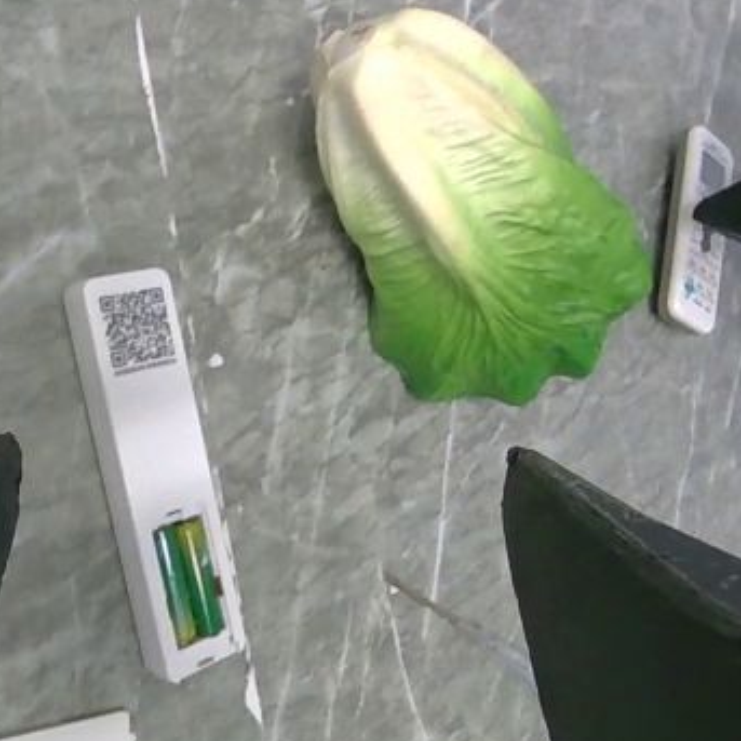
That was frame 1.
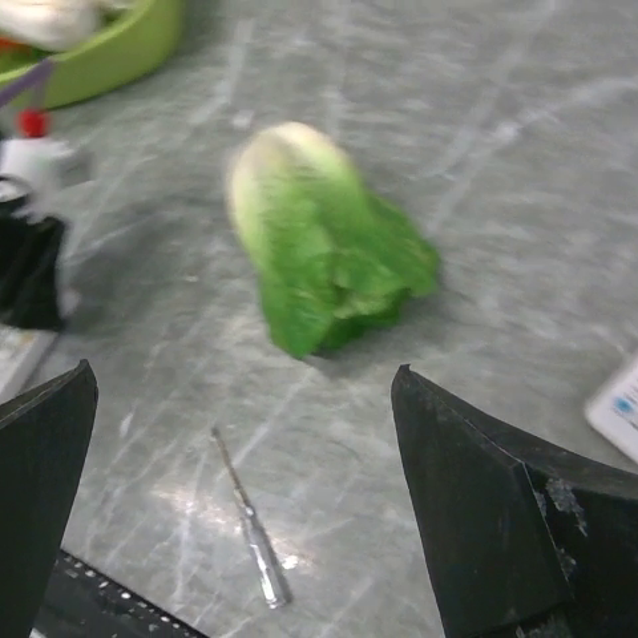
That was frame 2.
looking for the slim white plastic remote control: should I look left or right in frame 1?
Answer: left
